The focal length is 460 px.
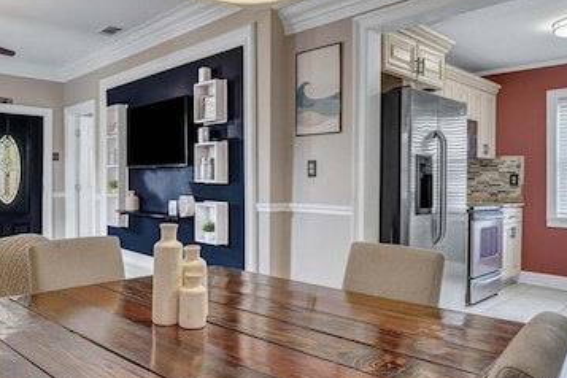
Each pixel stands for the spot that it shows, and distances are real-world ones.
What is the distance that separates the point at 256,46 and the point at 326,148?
937 mm

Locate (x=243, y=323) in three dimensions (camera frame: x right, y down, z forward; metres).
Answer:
(-0.12, 0.40, 1.35)

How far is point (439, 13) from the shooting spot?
9.38 ft

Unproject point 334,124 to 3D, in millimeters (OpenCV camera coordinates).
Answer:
(342, -446, 3236)

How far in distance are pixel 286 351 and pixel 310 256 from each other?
7.38 ft

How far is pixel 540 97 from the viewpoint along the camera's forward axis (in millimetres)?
5496

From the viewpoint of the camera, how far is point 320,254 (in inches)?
131

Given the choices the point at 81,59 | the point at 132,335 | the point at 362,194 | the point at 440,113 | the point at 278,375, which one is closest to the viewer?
the point at 278,375

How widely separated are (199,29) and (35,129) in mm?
3140

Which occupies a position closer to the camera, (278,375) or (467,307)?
(278,375)

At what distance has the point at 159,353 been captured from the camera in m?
1.10

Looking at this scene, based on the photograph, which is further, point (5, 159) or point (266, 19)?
point (5, 159)

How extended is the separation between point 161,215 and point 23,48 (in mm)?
2535

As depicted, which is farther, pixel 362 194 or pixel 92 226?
pixel 92 226

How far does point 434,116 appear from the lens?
3.65 m

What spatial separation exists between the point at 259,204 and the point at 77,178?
3715 millimetres

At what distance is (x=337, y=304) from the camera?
157 centimetres

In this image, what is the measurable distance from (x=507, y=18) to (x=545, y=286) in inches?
123

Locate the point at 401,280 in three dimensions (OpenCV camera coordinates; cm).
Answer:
(45, 35, 181)

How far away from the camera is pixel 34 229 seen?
572 centimetres

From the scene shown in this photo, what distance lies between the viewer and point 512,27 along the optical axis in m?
4.23

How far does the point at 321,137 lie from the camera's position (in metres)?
3.32

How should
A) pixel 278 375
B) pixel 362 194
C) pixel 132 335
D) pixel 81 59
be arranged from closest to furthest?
pixel 278 375 → pixel 132 335 → pixel 362 194 → pixel 81 59
